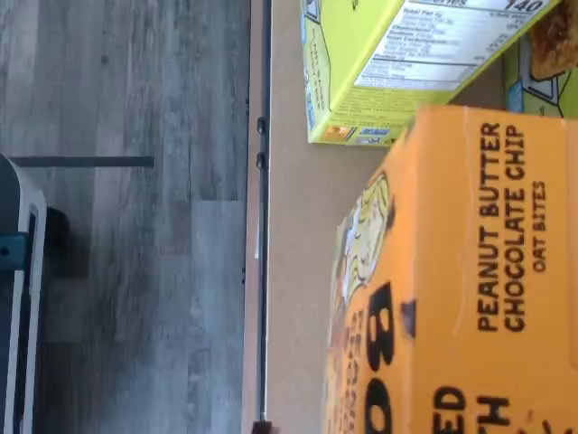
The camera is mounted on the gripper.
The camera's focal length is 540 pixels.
[request] What distance separates the yellow-green carton at 396,69 from the camera, in centimeters?
[reply] 19.7 cm.
[request] From the spot at 20,118, how far is the spot at 88,159, in centimeters?
[reply] 14.5 cm.
[request] Which lies at a shorter distance from the camera: the spot at 55,367 or the spot at 151,16?
[reply] The spot at 55,367.
[request] Find the distance between the yellow-green carton at 396,69 and the spot at 285,356. Answer in centimeters.
[reply] 13.9 cm.
[request] How far is the spot at 285,356 from me, looking through this camera, in centimeters?
[reply] 25.8 cm.
